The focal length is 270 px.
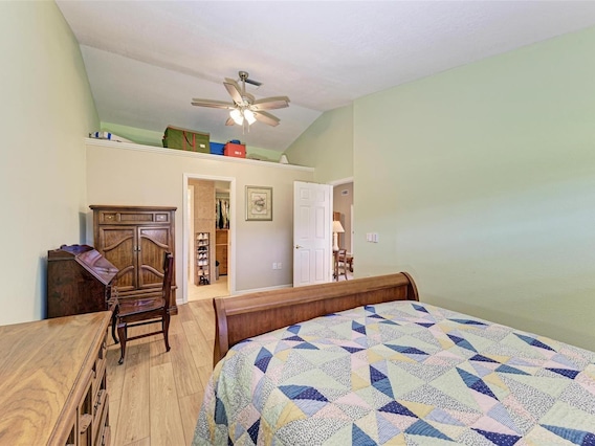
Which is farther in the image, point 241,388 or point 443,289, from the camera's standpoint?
point 443,289

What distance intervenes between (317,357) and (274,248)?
3825 millimetres

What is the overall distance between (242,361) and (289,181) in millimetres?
4041

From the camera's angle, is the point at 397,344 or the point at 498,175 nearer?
the point at 397,344

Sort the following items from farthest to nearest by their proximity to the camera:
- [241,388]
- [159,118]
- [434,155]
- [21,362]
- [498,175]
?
[159,118] → [434,155] → [498,175] → [241,388] → [21,362]

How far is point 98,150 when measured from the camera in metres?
3.57

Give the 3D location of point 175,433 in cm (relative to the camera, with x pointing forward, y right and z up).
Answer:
(162, -72, -126)

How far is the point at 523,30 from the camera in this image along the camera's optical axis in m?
2.03

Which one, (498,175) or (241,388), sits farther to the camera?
(498,175)

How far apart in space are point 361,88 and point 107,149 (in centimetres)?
337

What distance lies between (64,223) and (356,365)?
2723 millimetres

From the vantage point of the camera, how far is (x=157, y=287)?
3.31 m

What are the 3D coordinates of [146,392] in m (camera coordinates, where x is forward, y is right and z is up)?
(2.00, -1.11, -1.24)

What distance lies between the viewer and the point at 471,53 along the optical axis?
7.79 ft

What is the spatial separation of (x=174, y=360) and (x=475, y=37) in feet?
12.2

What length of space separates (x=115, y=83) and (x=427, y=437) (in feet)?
15.1

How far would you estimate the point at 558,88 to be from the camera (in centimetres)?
203

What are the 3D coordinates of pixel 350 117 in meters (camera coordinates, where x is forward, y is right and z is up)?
(4.05, 0.80, 1.57)

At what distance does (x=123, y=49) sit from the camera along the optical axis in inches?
114

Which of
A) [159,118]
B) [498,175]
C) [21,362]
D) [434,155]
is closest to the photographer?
[21,362]

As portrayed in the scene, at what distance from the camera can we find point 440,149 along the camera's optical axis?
274 centimetres

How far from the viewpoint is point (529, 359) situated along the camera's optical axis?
46.3 inches

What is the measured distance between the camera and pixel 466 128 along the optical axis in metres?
2.55
